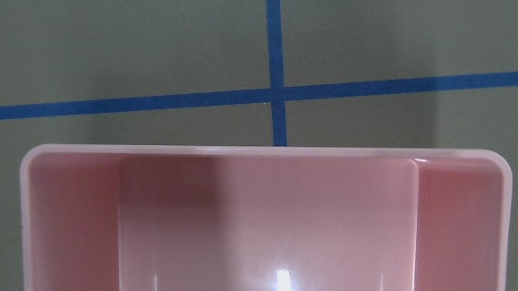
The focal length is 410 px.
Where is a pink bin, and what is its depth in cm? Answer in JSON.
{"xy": [180, 261], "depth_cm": 31.3}
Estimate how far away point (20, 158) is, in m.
0.316
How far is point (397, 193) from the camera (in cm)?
30.2
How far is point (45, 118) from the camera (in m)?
0.312
